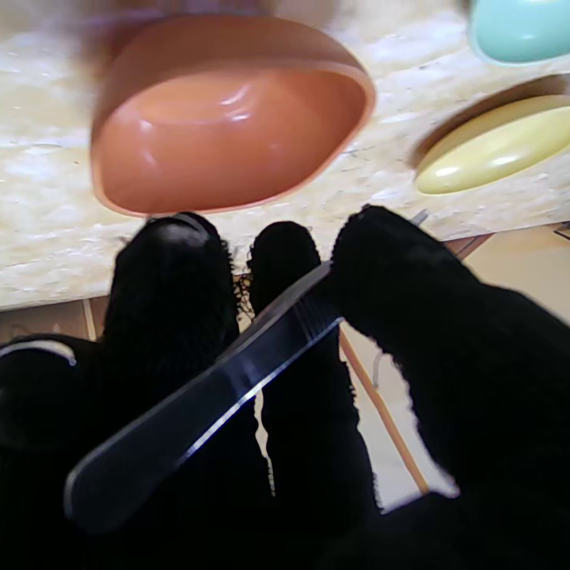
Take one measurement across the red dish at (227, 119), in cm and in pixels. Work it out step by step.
Real size ≈ 8.6 cm
Opposite edges: (93, 119), (375, 104)
Size in pixels = √((375 − 93)² + (119 − 104)²) = 282 px
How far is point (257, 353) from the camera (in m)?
0.085
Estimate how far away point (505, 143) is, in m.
0.260
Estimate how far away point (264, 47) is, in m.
0.110
